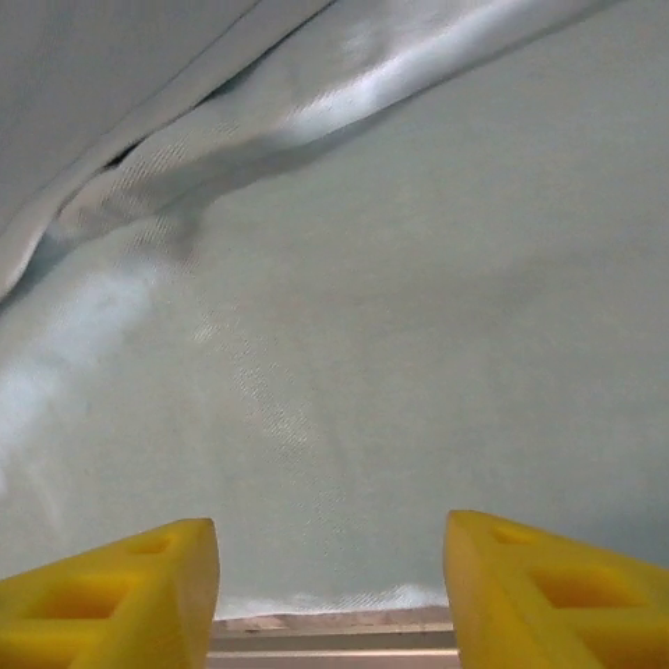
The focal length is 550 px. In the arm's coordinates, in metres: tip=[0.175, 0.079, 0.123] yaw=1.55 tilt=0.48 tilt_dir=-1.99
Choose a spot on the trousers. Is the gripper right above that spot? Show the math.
Trousers: at (365, 350)
Where the gripper would land: (465, 361)
Gap right in the picture ~ -0.037 m
Gap up in the picture ~ 0.000 m
Picture right, in the arm's axes = (cos(yaw), sin(yaw)) = (cos(1.55), sin(1.55)) = (0.021, 1.000)
Picture up, in the arm's axes = (-sin(yaw), cos(yaw)) = (-1.000, 0.021)
Move = gap right * picture right + gap up * picture up = -0.037 * (0.021, 1.000) + 0.000 * (-1.000, 0.021) = (-0.001, -0.037) m
New position = tip + move = (0.175, 0.079) + (-0.001, -0.037) = (0.174, 0.042) m
Length of the move = sqrt((-0.001)**2 + (-0.037)**2) = 0.037 m
Lined up (within 0.02 m)? 0.037 >= 0.02, so no
